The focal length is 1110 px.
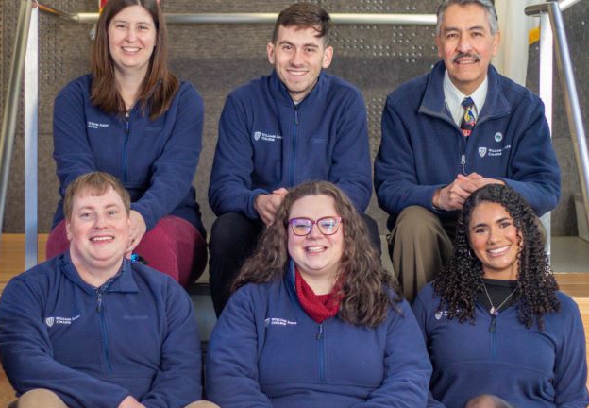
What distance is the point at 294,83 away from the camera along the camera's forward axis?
10.6 ft

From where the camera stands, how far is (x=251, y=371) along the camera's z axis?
8.53 ft

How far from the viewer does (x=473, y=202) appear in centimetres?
284

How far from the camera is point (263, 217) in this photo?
304cm

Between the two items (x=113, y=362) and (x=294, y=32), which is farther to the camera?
(x=294, y=32)

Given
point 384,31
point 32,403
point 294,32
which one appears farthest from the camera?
point 384,31

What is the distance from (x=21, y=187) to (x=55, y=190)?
0.51 feet

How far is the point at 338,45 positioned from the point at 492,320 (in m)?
2.33

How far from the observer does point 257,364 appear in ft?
8.61

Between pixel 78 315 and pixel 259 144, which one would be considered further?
pixel 259 144

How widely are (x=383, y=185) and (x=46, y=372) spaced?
1178 mm

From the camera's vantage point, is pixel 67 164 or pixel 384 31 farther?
pixel 384 31

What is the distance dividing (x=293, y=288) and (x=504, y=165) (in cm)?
90

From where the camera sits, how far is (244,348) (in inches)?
102

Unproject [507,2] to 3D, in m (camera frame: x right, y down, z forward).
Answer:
(0.87, -0.83, 4.54)

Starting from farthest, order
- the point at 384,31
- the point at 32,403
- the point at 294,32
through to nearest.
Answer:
the point at 384,31 > the point at 294,32 > the point at 32,403

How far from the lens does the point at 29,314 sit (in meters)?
2.60

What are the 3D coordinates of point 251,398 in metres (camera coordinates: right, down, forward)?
(-0.10, 0.45, 2.55)

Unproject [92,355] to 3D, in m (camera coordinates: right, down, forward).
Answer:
(-0.48, 0.36, 2.63)

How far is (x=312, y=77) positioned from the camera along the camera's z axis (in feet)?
10.6

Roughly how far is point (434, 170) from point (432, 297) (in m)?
0.58

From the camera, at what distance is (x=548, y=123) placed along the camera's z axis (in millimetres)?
3369

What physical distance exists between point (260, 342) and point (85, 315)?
0.42 metres
